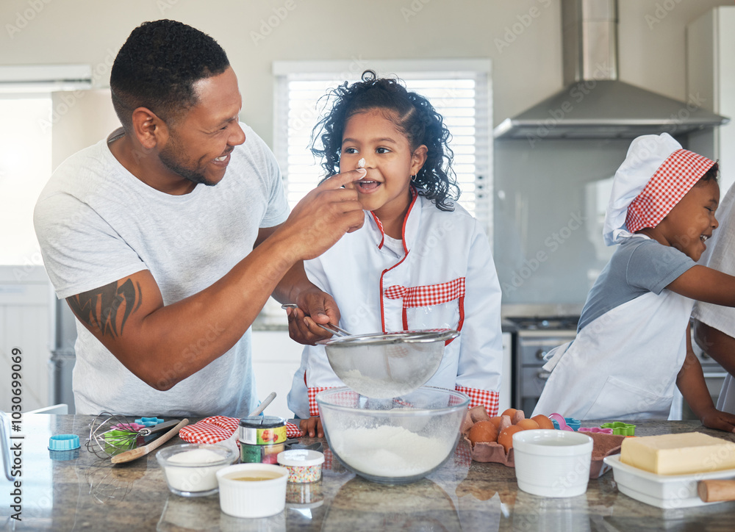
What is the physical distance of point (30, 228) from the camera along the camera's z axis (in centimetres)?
365

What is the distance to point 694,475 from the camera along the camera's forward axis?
83 centimetres

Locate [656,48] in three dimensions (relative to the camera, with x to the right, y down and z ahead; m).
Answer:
(1.63, -1.23, 3.39)

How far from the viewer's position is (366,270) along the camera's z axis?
1.53m

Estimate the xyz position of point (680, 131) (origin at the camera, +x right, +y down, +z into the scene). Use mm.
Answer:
(1666, -717, 3207)

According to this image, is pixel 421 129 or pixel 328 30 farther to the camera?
pixel 328 30

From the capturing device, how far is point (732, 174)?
9.98 ft

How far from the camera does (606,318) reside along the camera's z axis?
152cm

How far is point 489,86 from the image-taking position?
337 centimetres

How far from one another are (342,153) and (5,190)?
3.00 meters

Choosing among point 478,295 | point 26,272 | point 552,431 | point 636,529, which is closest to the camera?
point 636,529

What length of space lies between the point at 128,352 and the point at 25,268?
2939 mm

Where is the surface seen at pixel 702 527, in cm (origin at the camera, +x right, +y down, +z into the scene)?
(43, 34, 77)

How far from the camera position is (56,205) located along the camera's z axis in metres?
1.18

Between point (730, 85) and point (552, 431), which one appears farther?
point (730, 85)

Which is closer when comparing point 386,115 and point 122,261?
point 122,261

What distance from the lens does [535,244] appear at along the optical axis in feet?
11.3

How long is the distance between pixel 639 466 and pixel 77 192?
111 centimetres

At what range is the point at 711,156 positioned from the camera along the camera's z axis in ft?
10.2

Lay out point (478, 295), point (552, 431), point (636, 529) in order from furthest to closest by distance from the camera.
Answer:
point (478, 295) → point (552, 431) → point (636, 529)

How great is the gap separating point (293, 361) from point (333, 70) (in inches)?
63.6

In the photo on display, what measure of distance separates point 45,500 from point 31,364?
10.0 feet

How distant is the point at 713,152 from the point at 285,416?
2.54 metres
